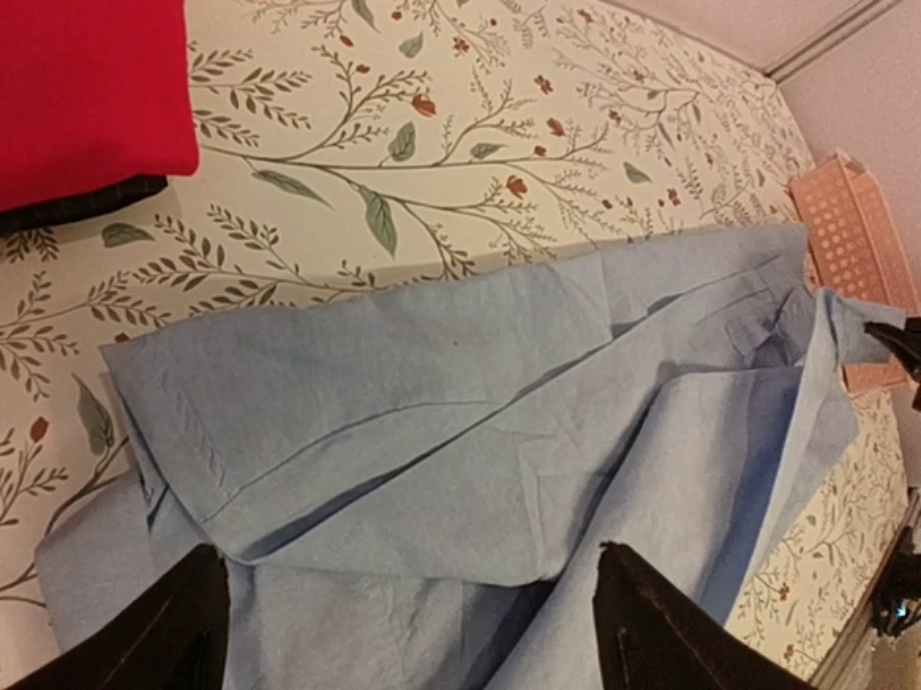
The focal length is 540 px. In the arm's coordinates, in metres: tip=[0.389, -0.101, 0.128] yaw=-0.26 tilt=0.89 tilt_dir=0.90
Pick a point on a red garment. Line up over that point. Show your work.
Red garment: at (48, 38)
Going straight down, the gripper lands at: (289, 533)
Error right in the image ≈ -0.117 m
Error up in the image ≈ 0.157 m
Image right, in the arm's axes = (cos(yaw), sin(yaw)) = (cos(-0.26), sin(-0.26)) = (0.966, -0.257)
Image up, in the arm's axes = (-sin(yaw), cos(yaw)) = (0.257, 0.966)
Move = error right × image right + error up × image up = -0.117 × (0.966, -0.257) + 0.157 × (0.257, 0.966) = (-0.073, 0.182) m
Goal = tip + move = (0.389, -0.101) + (-0.073, 0.182) = (0.316, 0.081) m
Length of the move = √((-0.073)² + 0.182²) = 0.196 m
Lined up to begin with (within 0.02 m)? 0.196 ≥ 0.02, so no
